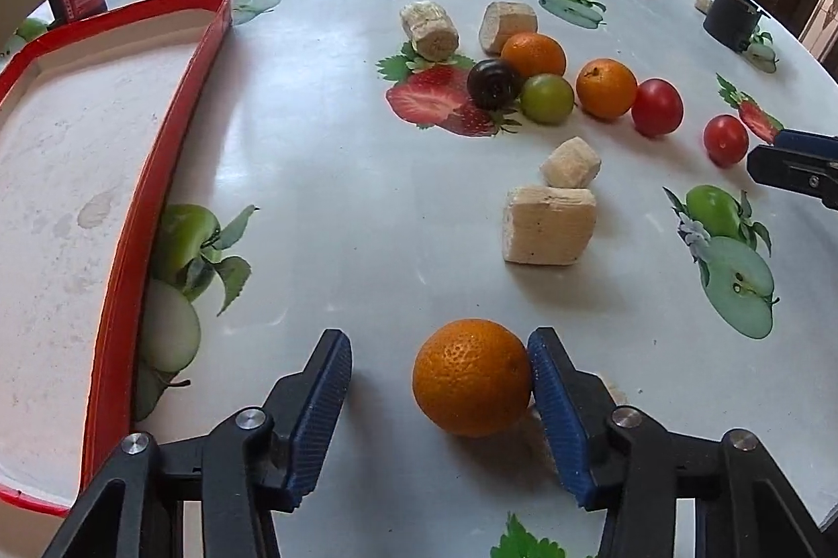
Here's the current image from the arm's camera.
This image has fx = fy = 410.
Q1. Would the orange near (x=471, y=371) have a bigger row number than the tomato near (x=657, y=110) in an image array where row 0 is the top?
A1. Yes

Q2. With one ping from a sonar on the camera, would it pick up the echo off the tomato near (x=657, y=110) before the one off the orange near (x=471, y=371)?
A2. No

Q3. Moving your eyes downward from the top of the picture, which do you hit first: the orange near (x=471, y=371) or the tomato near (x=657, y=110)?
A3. The tomato

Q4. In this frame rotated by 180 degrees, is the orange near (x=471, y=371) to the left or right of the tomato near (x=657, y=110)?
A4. Right

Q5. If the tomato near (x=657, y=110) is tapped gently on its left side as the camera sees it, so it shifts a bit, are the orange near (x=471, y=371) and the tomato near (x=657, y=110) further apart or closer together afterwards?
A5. Further apart

